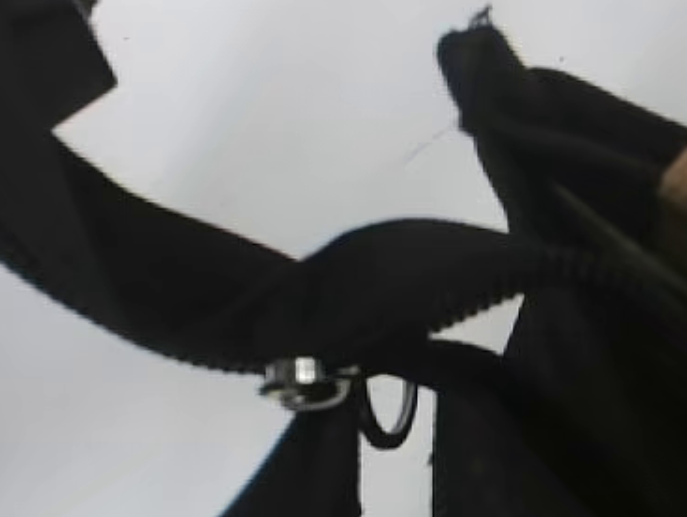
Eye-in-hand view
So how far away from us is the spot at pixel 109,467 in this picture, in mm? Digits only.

334

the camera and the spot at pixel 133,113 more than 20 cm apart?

Yes

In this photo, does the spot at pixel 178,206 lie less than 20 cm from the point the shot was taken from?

No

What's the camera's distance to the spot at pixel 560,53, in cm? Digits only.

31.3

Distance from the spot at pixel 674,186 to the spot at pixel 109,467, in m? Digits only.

0.270

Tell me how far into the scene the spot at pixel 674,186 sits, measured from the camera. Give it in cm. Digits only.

10.9

